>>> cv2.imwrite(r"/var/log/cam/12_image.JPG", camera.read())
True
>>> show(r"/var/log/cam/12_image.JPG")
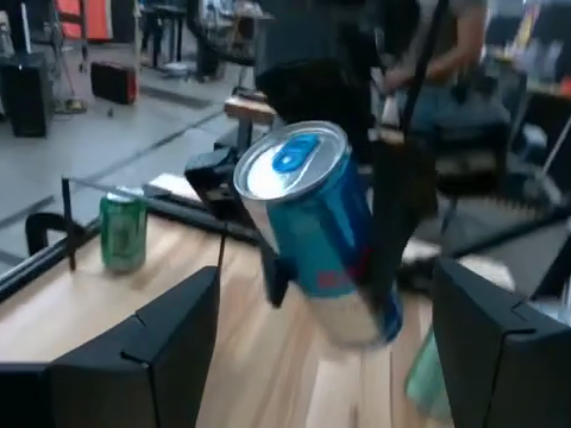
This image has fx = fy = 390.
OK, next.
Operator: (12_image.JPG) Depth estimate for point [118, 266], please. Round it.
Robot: 56 centimetres.
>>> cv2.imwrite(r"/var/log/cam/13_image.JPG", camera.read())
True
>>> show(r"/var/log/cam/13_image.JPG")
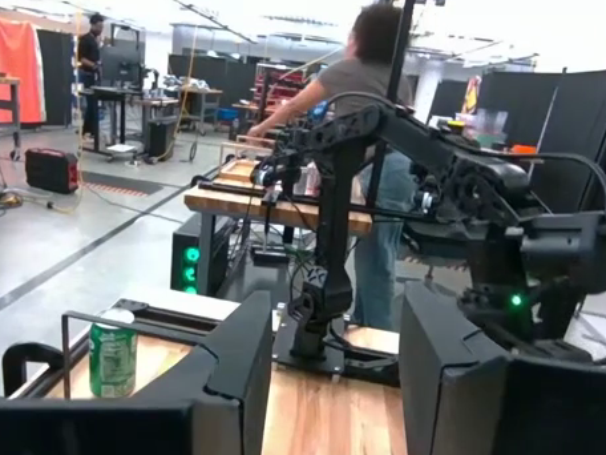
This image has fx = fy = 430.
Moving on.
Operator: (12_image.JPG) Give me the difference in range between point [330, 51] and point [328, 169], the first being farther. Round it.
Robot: 3 centimetres.
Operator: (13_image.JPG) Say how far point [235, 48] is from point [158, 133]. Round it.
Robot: 138 centimetres.
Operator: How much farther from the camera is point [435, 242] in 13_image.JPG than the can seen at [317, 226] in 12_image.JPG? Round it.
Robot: 181 centimetres.
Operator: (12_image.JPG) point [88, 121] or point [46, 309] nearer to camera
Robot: Point [46, 309].
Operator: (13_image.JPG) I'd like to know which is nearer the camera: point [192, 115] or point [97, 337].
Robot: Point [97, 337].
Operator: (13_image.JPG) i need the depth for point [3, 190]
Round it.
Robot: 359 centimetres.
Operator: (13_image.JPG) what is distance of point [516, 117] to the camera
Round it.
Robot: 385 centimetres.
